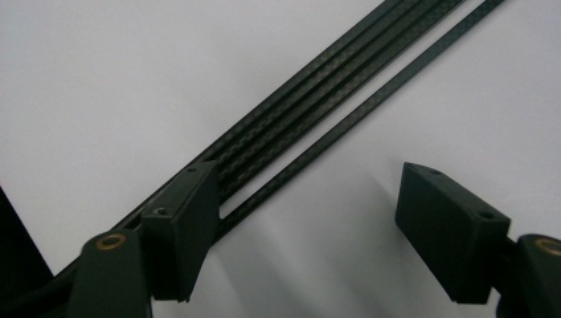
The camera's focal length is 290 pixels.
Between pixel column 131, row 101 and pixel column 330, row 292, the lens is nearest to pixel column 330, row 292.
